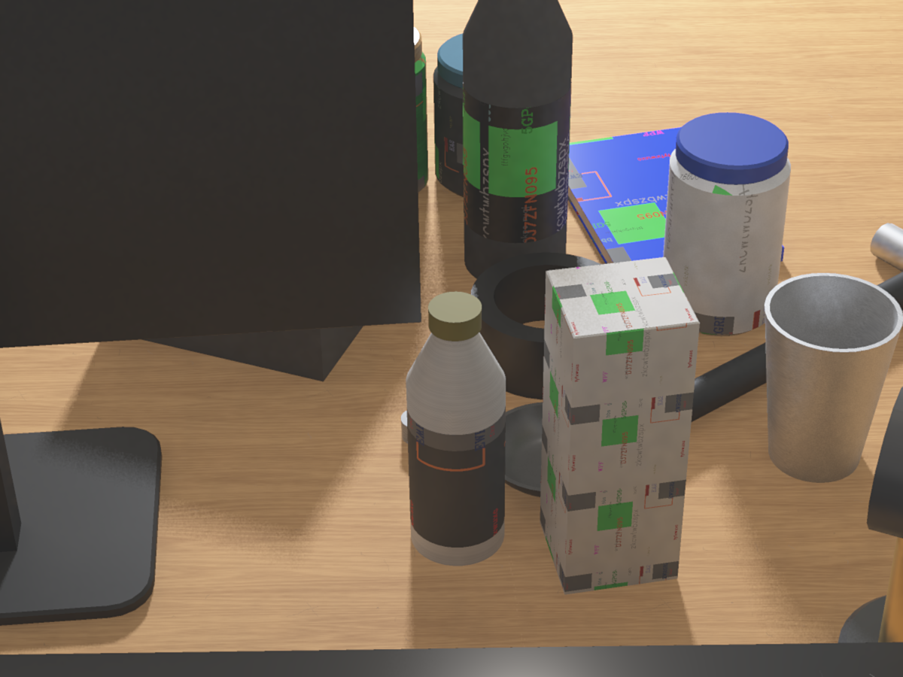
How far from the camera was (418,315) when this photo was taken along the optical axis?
105.4cm

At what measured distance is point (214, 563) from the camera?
1101 millimetres

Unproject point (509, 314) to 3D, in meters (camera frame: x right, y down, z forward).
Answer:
(0.041, -0.017, 1.284)

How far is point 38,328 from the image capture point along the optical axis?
40.77 inches

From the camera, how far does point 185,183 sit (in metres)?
0.99

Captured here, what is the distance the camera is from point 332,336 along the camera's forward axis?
1.24 metres

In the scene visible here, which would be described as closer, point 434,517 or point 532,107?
point 434,517

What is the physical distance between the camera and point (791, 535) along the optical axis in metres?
1.11

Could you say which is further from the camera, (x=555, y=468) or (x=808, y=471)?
(x=808, y=471)

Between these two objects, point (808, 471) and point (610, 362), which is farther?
point (808, 471)

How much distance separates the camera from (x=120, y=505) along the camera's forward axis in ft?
3.71

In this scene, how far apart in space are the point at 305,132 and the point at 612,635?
338 millimetres

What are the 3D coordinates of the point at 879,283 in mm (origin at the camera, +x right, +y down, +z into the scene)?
(303, -39, 1292)

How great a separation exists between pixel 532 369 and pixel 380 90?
0.30 m

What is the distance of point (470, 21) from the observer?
1243 mm

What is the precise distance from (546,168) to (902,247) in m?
0.27

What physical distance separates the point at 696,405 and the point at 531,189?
204 millimetres
